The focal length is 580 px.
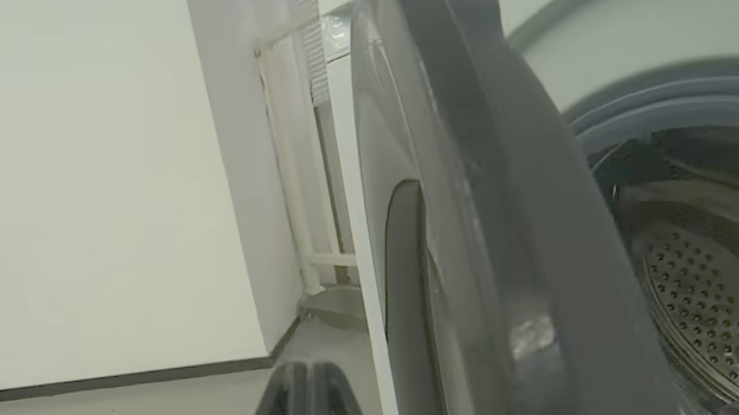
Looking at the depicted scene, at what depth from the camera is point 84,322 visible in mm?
1699

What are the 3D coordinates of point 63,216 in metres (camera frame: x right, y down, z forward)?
(-0.929, 0.022, 1.641)

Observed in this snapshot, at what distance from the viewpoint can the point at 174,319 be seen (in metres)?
1.679

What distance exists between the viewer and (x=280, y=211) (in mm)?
1930

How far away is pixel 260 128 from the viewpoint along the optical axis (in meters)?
1.844

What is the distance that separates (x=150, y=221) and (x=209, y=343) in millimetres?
411

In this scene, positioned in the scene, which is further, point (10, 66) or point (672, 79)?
point (10, 66)

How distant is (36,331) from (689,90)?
6.277ft

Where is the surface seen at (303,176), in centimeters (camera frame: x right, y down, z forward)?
(-22.4, -9.9, 189.9)

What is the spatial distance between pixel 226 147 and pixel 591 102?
1.366 metres

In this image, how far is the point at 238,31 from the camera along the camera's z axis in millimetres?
1789

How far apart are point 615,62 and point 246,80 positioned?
61.73 inches

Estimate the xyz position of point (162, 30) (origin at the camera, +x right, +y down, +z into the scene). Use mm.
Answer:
(-559, -476, 1544)

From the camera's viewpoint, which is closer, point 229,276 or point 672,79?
point 672,79

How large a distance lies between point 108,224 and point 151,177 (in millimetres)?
206

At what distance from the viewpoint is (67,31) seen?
154.7cm

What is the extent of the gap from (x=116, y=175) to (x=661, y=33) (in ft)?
5.092

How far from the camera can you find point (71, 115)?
158.7 cm

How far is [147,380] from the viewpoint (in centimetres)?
171.9

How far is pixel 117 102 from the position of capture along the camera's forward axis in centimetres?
157.5
